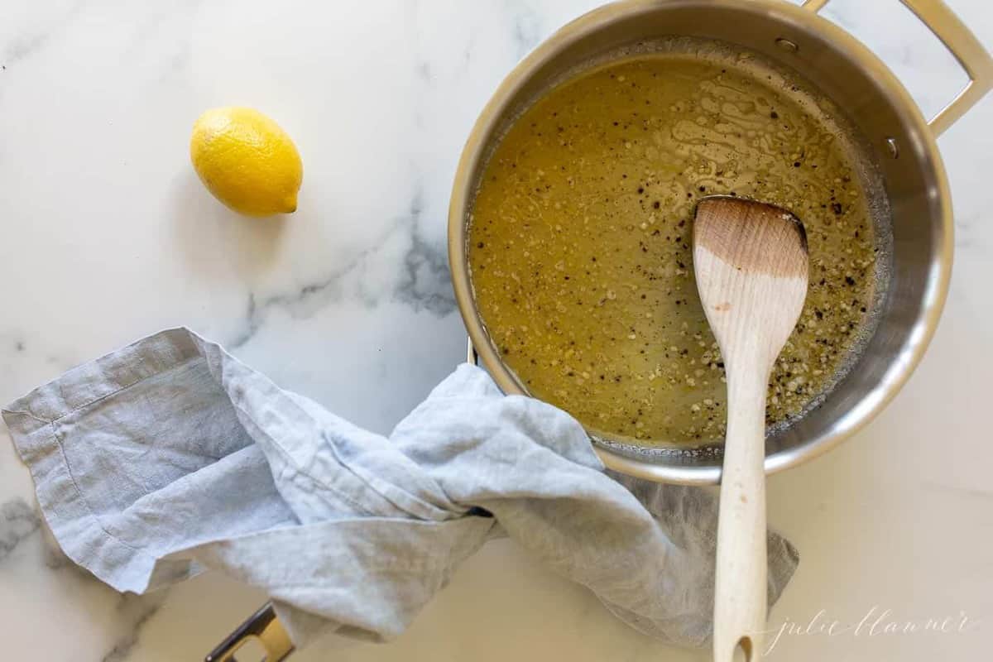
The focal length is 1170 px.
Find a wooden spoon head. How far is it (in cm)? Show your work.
Location: (749, 273)
Opposite edges: (736, 198), (763, 364)
Size in pixels = sqrt((763 - 736)**2 + (364 - 198)**2) = 168 px
Real size ~ 9.5 cm
Depth = focal length * real size / size in pixels = 1170 * 9.5 / 168 = 66.2 cm
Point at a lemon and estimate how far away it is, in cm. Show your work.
Location: (247, 160)
Opposite edges: (199, 117), (296, 208)
Size in pixels = sqrt((296 - 199)**2 + (208 - 117)**2) = 133 px
Real size ~ 7.3 cm
Depth = focal length * real size / size in pixels = 1170 * 7.3 / 133 = 64.2 cm
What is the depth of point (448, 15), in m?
0.71
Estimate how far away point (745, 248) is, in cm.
66.2
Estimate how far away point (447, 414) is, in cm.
62.1
